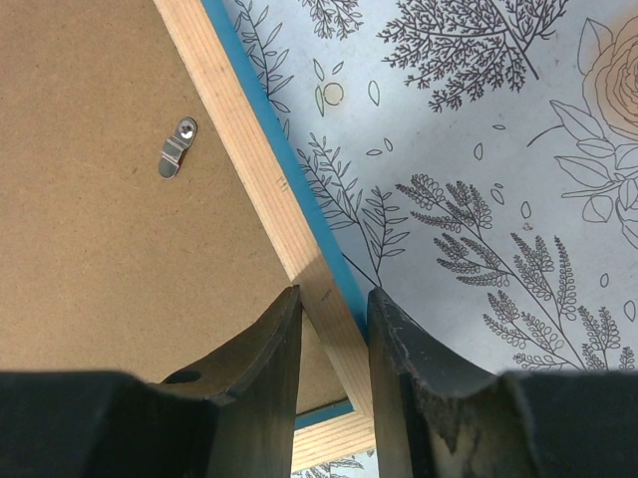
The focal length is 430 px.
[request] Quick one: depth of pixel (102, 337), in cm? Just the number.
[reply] 17.8
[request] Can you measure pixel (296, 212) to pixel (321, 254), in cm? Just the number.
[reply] 1.6
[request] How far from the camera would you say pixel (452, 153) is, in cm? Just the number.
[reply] 14.2
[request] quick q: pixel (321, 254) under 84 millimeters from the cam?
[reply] no
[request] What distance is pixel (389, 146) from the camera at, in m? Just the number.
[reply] 0.147
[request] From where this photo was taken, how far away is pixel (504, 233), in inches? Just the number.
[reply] 5.6
